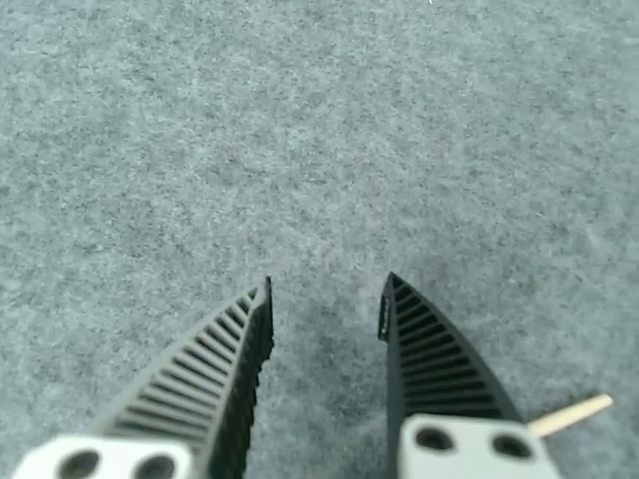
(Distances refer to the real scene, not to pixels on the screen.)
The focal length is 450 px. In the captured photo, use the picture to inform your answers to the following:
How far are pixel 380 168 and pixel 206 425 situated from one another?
13.8 cm

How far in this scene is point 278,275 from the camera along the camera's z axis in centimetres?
17.0

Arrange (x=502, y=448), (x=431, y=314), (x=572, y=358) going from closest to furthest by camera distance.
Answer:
(x=502, y=448)
(x=431, y=314)
(x=572, y=358)

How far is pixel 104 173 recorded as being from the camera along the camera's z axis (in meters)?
0.17

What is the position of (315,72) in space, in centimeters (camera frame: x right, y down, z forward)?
(0.2, -7.3, 20.4)

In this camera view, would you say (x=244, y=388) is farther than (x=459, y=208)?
No

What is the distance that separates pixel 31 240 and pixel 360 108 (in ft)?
0.46

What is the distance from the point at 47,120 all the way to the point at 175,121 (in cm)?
4.8

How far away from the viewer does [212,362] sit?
9.7 centimetres

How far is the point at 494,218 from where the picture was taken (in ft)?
0.62

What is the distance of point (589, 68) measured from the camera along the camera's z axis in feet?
0.73

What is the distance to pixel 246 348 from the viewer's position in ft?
0.34

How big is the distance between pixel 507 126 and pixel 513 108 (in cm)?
1.3

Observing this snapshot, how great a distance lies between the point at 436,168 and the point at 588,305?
0.08 meters

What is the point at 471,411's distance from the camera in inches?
3.28

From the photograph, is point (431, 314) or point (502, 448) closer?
point (502, 448)

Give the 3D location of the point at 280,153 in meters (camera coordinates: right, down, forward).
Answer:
(-0.013, -0.034, 0.188)

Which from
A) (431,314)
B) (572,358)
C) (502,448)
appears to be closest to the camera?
(502,448)

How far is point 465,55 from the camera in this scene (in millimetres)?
219

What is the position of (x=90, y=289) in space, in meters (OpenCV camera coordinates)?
(-0.078, 0.020, 0.161)

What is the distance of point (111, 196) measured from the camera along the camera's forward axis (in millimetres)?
172

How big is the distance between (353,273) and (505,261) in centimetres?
6.3
